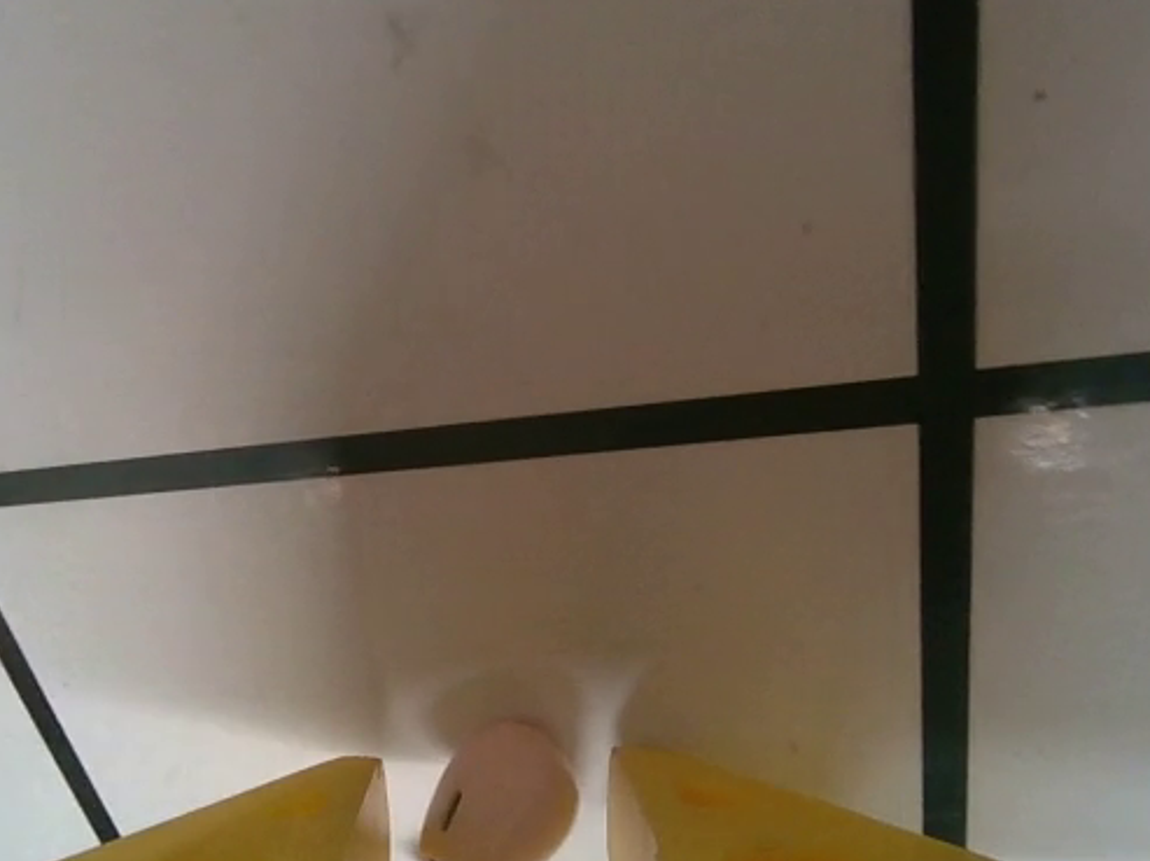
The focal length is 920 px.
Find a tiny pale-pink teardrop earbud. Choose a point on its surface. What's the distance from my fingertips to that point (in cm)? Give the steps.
Where the fingertips would meet: pixel (495, 802), depth ≈ 9.3 cm
Tiny pale-pink teardrop earbud: pixel (505, 801), depth ≈ 8.9 cm
Forward = object depth - fingertip depth = 8.9 - 9.3 = -0.4 cm
Right of the fingertips ≈ 0.1 cm
Down from the fingertips ≈ -0.1 cm
Distance = sqrt(forward^2 + right^2 + down^2) = sqrt((-0.4)^2 + 0.1^2 + (-0.1)^2) = 0.4 cm
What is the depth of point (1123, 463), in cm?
6.8
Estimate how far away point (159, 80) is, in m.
0.071
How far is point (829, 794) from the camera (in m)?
0.090
